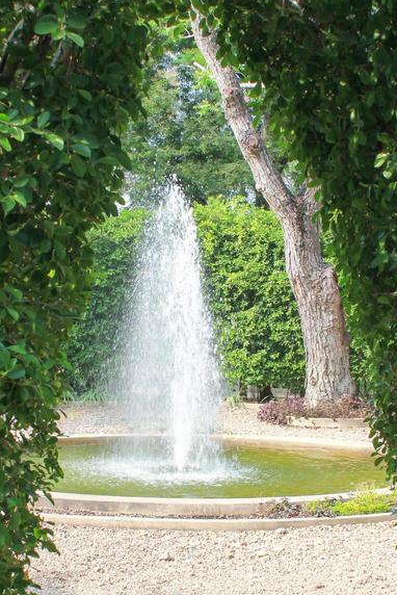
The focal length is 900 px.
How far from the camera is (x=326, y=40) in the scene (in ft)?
10.3

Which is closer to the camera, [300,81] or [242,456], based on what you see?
[300,81]

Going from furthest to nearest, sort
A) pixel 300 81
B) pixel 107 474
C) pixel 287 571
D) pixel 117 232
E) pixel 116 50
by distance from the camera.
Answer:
pixel 117 232
pixel 107 474
pixel 287 571
pixel 300 81
pixel 116 50

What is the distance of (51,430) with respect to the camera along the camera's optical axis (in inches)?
123

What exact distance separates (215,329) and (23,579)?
1345cm

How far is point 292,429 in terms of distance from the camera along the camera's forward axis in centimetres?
1323

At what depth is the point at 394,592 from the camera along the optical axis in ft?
19.7

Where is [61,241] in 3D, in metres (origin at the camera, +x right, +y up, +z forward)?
(-0.41, 0.16, 2.68)

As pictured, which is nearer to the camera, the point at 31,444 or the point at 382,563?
the point at 31,444

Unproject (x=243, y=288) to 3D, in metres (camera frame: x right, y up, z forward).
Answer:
(0.81, 0.15, 16.13)

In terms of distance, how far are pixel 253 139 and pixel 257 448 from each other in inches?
196

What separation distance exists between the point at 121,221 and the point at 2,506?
48.9 feet

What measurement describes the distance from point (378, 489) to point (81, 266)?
6.09 meters

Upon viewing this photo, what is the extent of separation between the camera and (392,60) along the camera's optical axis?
2947 mm

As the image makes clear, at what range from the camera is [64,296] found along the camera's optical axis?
10.1ft

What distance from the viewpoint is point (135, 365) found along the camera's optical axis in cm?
1591

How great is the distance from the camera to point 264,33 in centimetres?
332

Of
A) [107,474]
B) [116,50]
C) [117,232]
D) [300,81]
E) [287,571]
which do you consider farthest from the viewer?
[117,232]

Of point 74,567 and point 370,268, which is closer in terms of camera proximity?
point 370,268

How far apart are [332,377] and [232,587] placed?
8515 mm

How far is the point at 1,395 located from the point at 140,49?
1.22 meters

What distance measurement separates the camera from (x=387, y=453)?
3.40 metres

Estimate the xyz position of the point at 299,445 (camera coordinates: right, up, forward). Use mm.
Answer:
(1325, -1935, 11637)
